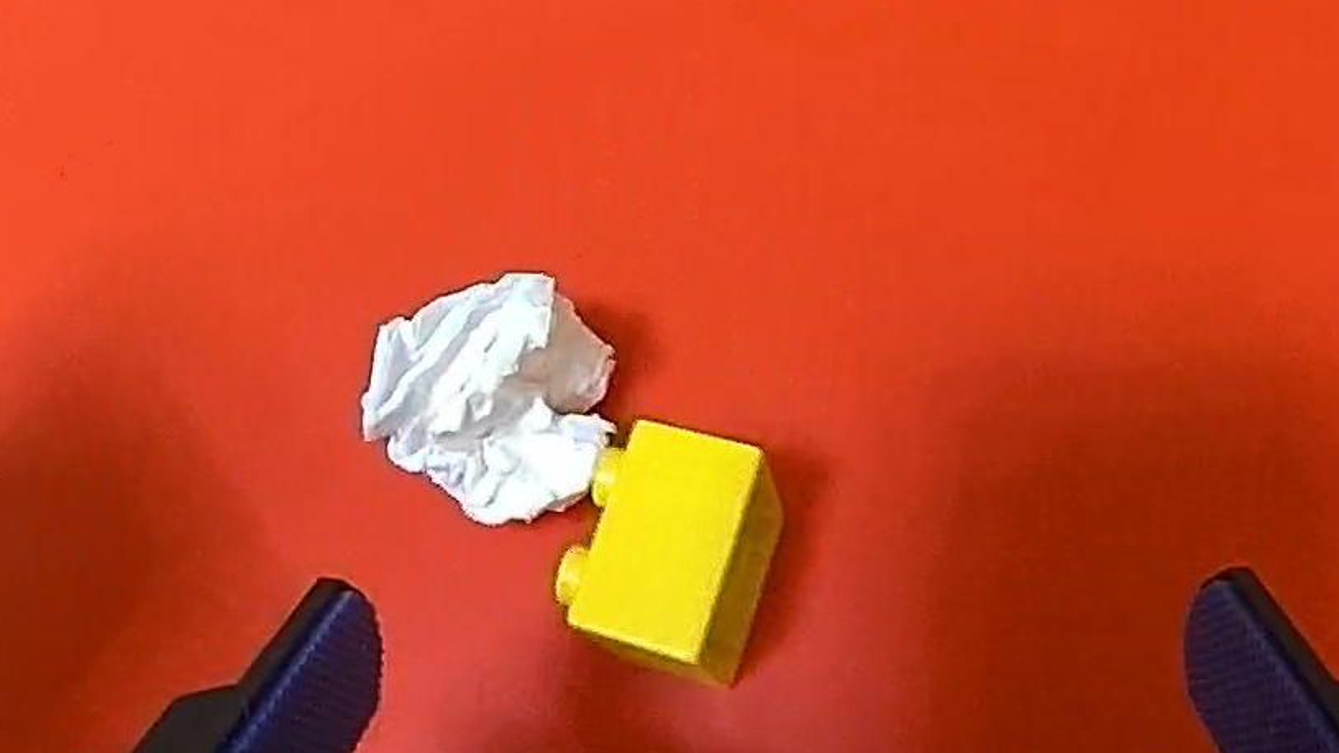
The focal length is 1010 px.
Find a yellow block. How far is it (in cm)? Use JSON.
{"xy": [671, 576], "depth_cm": 13.2}
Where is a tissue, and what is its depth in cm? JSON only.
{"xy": [479, 391], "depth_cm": 14.8}
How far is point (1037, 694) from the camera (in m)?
0.148
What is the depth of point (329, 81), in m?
0.228
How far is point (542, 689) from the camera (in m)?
0.155
